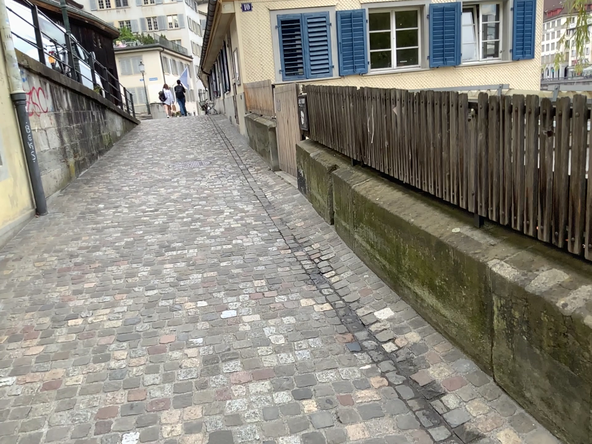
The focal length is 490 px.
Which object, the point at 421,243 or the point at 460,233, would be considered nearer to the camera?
the point at 460,233

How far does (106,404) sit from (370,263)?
6.55ft

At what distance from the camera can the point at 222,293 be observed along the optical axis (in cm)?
341

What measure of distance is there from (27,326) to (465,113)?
2821mm

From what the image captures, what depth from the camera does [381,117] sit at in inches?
133

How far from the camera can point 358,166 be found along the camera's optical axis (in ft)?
13.6

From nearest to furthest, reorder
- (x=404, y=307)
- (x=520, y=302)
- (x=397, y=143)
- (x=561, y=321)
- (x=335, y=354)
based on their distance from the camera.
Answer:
1. (x=561, y=321)
2. (x=520, y=302)
3. (x=335, y=354)
4. (x=404, y=307)
5. (x=397, y=143)

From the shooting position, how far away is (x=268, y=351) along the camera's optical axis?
2676 millimetres

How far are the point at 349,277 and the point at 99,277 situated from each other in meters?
1.93

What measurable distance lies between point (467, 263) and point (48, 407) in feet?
6.76

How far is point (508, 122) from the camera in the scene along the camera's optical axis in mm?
2068

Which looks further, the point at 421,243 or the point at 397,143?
the point at 397,143

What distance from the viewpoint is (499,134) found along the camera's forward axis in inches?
84.2

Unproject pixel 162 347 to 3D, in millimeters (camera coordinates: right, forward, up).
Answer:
(-728, 2770, -704)

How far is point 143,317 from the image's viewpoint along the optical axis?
3143 mm

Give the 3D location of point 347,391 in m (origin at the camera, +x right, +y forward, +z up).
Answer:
(0.26, 2.32, -0.80)

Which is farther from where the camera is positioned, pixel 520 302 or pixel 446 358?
pixel 446 358

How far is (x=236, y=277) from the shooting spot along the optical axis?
3.66 meters

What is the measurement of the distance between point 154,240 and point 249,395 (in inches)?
103

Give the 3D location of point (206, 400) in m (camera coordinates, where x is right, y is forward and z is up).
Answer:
(-0.40, 2.29, -0.83)

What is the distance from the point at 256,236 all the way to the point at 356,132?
1361 mm

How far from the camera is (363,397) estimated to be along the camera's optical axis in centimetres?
226

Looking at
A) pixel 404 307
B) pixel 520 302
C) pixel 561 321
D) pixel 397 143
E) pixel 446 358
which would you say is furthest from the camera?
pixel 397 143
